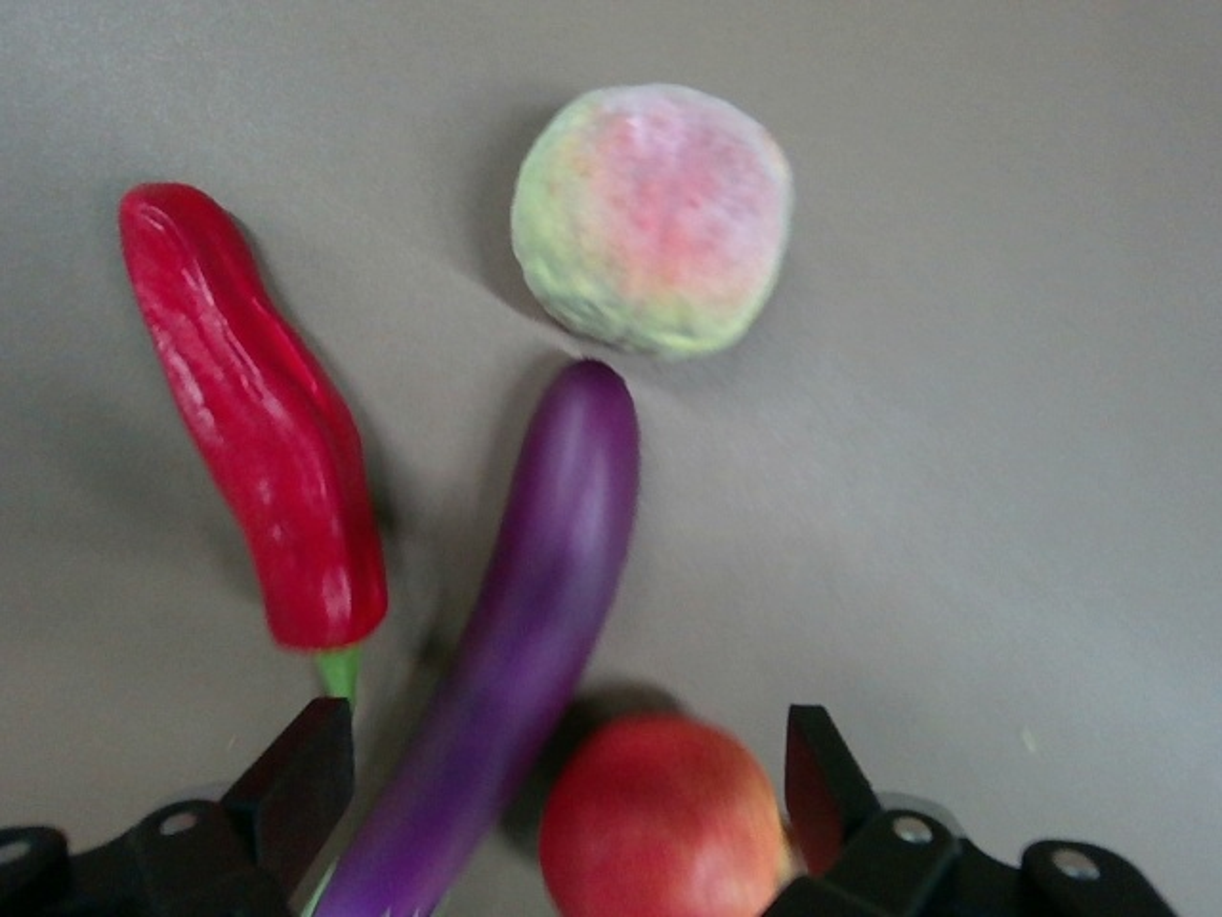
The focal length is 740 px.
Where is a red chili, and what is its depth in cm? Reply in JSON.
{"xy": [249, 421], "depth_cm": 18.7}
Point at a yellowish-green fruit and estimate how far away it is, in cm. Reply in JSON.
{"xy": [653, 220], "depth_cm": 17.2}
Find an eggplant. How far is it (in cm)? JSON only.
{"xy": [545, 574], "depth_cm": 20.7}
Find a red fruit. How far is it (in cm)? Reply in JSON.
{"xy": [659, 822], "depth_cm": 20.1}
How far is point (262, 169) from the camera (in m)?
0.208
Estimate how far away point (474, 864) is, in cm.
25.7
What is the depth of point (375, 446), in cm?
22.7
